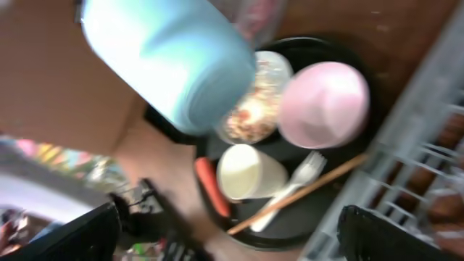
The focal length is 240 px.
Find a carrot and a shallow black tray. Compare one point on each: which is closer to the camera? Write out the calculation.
Carrot: pixel (205, 171), depth ≈ 46.4 cm
Shallow black tray: pixel (307, 51), depth ≈ 40.5 cm
Depths: 40.5 < 46.4
Closer to the camera: shallow black tray
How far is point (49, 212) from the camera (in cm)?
35.6
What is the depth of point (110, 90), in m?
0.826
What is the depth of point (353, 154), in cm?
30.7
